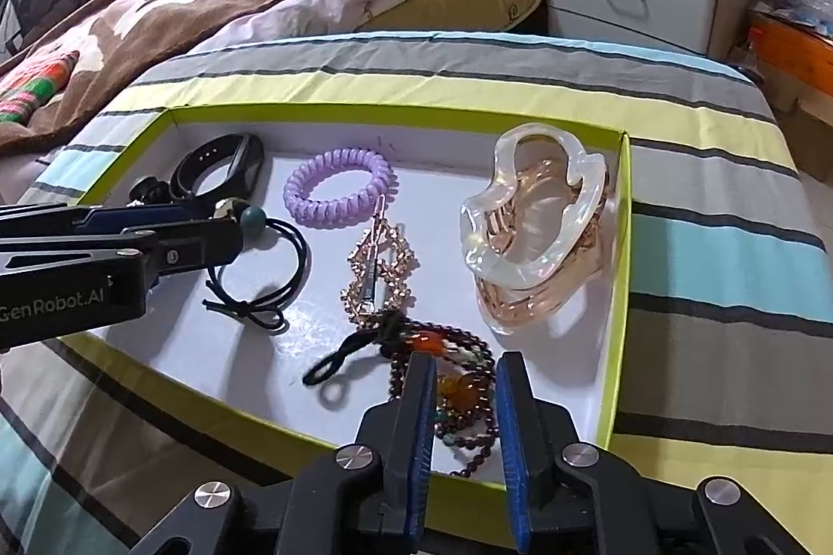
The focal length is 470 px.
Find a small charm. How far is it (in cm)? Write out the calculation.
Pixel: (383, 239)
Edges: (347, 258), (414, 265)
Apparent size = √((414 − 347)² + (265 − 258)²) = 67 px
Physical size ≈ 2.8 cm
Depth = focal length × physical size ÷ apparent size = 470 × 2.8 ÷ 67 = 19.6 cm
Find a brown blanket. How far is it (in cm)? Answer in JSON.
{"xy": [149, 19], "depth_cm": 64.9}
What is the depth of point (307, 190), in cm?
22.2
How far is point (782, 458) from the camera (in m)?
0.121
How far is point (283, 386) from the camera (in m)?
0.156
